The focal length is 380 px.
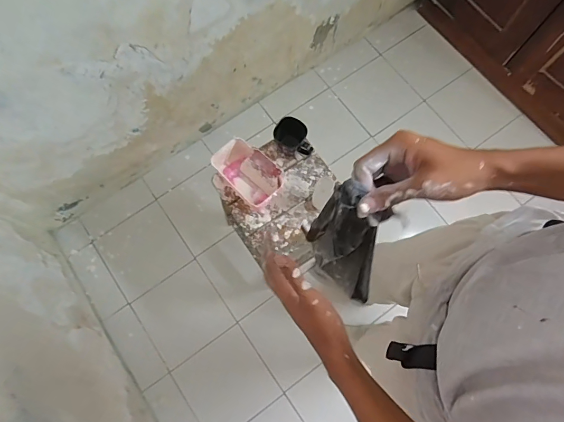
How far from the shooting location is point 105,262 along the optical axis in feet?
4.851

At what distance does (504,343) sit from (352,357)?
16.1 centimetres

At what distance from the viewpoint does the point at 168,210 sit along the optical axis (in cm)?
154.3

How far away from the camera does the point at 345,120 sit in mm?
1642

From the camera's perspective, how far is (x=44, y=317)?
1132mm

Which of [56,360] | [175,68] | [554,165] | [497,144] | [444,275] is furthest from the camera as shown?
[497,144]

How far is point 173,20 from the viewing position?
3.364 feet

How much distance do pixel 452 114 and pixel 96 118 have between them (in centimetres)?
143.3

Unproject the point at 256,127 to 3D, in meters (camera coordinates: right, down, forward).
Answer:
(-0.110, -0.364, 1.645)

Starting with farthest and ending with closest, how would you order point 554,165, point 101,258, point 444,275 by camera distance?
point 101,258
point 444,275
point 554,165

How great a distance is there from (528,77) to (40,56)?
1.705 meters

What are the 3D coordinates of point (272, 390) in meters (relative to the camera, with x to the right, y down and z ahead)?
(-0.034, 0.655, 1.368)

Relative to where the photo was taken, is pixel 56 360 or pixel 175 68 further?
pixel 175 68

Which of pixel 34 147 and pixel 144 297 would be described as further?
pixel 144 297

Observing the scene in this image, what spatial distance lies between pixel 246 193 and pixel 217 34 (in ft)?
1.761

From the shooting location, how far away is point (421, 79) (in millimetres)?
1679

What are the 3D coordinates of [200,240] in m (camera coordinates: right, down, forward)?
(-0.324, 0.117, 1.500)

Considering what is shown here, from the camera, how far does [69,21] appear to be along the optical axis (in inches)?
33.89

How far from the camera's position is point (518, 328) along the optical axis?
0.327 m

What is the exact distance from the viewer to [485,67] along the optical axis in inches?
65.87

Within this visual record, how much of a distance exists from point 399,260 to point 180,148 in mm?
1103

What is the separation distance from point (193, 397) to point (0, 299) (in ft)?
2.342

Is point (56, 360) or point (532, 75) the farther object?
point (532, 75)
